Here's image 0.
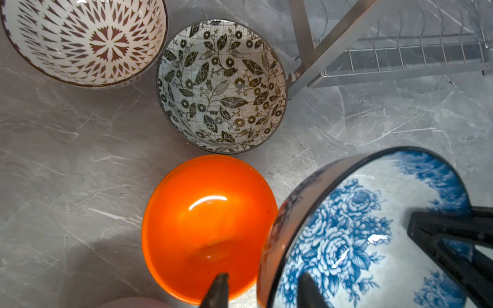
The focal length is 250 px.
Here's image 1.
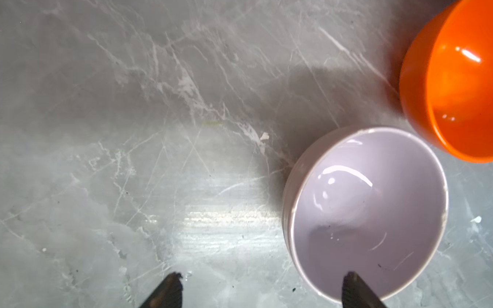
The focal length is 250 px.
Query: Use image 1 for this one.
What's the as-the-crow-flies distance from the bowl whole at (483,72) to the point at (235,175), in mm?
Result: 215 millimeters
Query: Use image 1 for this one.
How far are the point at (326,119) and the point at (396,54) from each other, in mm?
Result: 80 millimeters
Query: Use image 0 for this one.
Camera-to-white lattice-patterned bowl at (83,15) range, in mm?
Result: 237 millimeters
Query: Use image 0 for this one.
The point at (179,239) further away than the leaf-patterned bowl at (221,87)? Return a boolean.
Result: false
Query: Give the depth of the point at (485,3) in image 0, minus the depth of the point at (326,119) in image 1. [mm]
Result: 202 millimeters
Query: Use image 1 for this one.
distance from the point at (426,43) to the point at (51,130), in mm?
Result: 257 millimeters
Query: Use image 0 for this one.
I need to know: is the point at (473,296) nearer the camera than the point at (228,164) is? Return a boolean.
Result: true
